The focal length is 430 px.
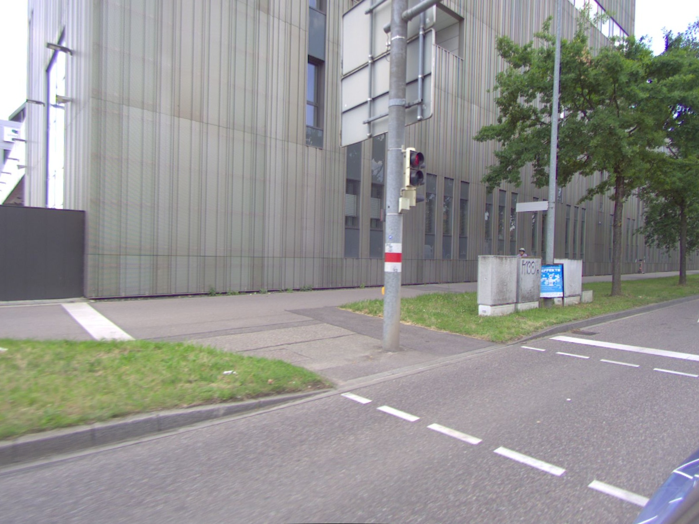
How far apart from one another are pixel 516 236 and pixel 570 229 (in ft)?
24.0

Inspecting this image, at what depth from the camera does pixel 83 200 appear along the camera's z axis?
11.0 m

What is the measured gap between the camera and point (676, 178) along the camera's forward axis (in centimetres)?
2019

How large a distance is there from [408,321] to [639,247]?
125ft

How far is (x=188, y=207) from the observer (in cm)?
1206

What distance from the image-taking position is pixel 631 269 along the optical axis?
37.7 m

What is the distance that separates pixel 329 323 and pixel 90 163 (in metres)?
7.00

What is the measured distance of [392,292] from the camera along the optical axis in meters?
14.9

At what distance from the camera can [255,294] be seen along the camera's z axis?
12908 millimetres

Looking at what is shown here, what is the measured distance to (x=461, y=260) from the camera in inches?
828

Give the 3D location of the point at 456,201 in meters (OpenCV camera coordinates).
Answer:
(5.08, -2.77, 20.66)

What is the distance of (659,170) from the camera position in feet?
61.7

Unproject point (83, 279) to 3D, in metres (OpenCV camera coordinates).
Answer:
(-6.69, 0.41, 10.76)

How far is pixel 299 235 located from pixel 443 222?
8.04 meters

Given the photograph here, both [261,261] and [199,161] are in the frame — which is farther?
[261,261]

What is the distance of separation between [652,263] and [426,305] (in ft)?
133

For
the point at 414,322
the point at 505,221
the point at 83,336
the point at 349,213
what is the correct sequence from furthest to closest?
the point at 505,221, the point at 349,213, the point at 414,322, the point at 83,336

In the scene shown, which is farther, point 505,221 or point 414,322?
point 505,221

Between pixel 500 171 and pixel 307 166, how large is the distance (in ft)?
24.2

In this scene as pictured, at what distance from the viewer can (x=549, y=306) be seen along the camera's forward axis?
38.5 feet

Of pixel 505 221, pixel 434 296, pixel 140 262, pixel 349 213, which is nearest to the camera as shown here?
pixel 140 262

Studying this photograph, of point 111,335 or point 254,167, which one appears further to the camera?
point 254,167

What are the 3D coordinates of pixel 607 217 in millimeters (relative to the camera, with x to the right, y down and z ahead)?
(19718, -3310, 33588)
